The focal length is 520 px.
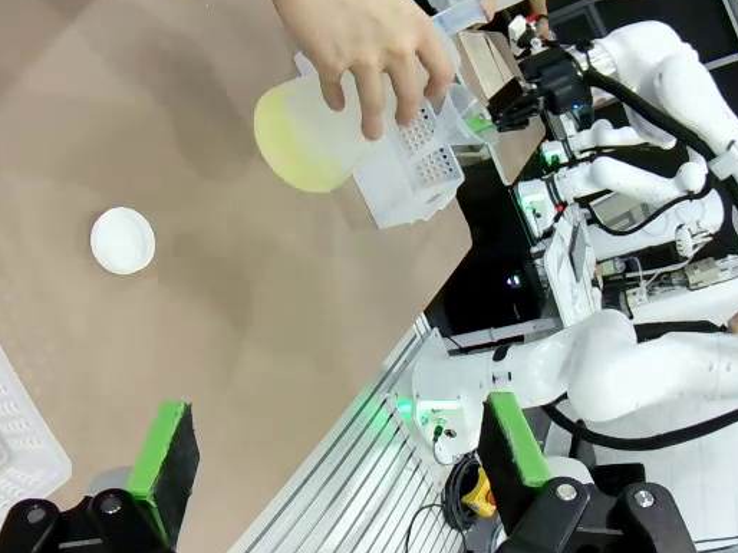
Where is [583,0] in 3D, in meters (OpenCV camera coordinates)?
(1.991, -2.486, 3.994)

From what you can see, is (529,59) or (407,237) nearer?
(529,59)

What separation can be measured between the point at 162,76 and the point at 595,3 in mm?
4765

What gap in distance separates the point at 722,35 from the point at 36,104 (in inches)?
204.91

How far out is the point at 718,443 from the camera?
261.2 cm

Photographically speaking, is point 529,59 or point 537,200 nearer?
point 529,59

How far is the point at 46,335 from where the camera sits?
1.026 feet

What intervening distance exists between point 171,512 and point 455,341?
2262 millimetres

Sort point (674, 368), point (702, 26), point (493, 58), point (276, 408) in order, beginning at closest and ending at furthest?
point (276, 408), point (674, 368), point (493, 58), point (702, 26)

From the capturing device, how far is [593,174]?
1.770 m

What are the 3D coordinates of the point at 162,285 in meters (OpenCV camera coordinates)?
(-0.171, 0.008, 0.410)

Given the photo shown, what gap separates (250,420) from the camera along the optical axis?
44.9cm

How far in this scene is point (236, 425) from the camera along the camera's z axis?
1.424 feet

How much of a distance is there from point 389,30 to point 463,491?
916 mm

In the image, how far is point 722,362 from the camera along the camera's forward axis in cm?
59.7

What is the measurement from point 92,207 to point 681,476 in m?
3.347

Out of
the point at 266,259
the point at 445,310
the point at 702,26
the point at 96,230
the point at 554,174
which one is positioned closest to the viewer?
the point at 96,230

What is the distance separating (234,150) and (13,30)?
0.259 metres

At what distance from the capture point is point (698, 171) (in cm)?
157.0

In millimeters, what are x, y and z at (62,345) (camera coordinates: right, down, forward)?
(-216, 50, 322)

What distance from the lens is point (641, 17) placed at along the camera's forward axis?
12.692 feet

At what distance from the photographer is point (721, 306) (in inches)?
161.26
